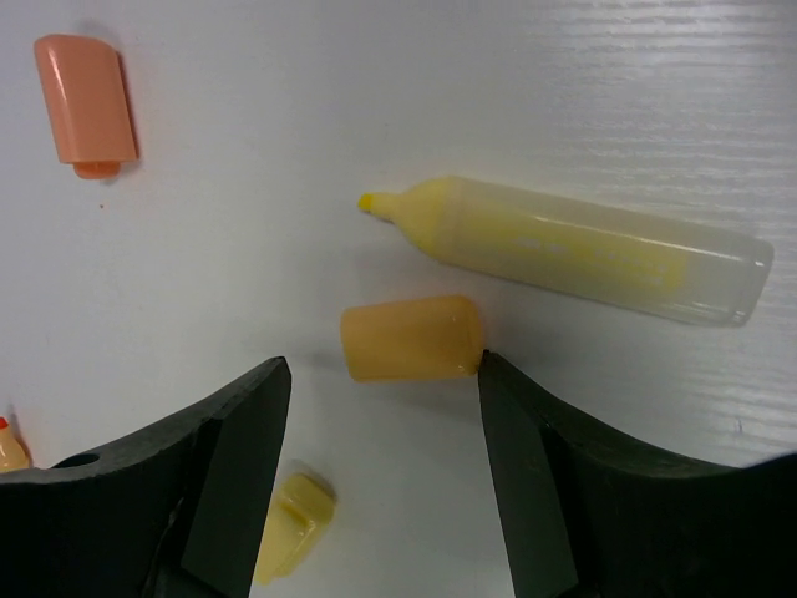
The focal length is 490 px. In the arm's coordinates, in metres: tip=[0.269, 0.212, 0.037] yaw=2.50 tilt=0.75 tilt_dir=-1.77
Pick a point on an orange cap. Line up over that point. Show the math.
Orange cap: at (79, 67)
Going straight down, the gripper lands at: (383, 366)
Gap right in the image ≈ -0.104 m
Gap up in the image ≈ 0.094 m
Image right, in the arm's axes = (cos(yaw), sin(yaw)) = (cos(2.50), sin(2.50)) = (-0.801, 0.598)
Image up, in the arm's axes = (-sin(yaw), cos(yaw)) = (-0.598, -0.801)
Move = gap right × image right + gap up × image up = -0.104 × (-0.801, 0.598) + 0.094 × (-0.598, -0.801) = (0.027, -0.137) m
New position = tip + move = (0.269, 0.212) + (0.027, -0.137) = (0.296, 0.075) m
Distance to move = √(0.027² + (-0.137)²) = 0.140 m
Lined up before the move (within 0.02 m)? 0.140 ≥ 0.02, so no
